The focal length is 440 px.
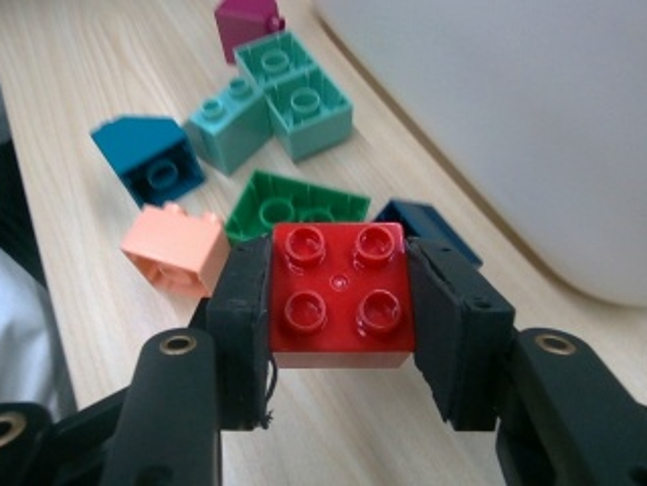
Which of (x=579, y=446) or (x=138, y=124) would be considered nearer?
(x=579, y=446)

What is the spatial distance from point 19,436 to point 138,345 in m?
0.116

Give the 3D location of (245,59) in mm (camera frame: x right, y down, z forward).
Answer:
(-39, -91, 215)

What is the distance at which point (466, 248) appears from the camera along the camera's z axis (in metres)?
0.165

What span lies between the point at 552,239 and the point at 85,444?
15.1 centimetres

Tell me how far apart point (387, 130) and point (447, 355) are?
153 mm

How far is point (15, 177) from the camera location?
0.980ft

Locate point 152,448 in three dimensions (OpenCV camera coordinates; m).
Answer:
(-0.019, 0.023, 0.048)

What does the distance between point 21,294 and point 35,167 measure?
0.066 meters

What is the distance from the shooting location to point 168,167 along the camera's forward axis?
7.34 inches

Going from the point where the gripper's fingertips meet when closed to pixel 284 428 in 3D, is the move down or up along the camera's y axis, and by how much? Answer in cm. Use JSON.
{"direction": "down", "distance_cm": 5.4}

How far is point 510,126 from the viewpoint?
14.7cm

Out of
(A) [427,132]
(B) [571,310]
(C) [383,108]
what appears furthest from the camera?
(C) [383,108]

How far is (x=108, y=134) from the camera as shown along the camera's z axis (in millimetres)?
177

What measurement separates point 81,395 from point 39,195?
0.104 metres

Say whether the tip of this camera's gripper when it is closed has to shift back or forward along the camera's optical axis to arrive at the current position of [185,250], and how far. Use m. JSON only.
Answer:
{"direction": "forward", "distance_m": 0.035}

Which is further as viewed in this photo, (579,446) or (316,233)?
(316,233)

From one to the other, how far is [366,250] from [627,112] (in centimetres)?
7.1

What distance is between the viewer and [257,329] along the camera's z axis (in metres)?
0.073

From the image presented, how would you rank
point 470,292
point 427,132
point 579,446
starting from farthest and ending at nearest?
point 427,132, point 470,292, point 579,446

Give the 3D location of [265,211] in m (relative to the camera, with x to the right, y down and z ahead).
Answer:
(-0.022, -0.012, 0.166)

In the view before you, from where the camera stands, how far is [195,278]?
0.151 meters

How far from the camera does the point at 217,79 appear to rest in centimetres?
23.8

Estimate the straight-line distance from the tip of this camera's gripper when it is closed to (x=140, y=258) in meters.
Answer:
0.078

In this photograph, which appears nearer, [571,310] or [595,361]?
[595,361]

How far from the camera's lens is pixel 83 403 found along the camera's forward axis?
15.3cm

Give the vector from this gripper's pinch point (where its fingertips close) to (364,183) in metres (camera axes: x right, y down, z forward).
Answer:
(0.015, -0.035, 0.085)
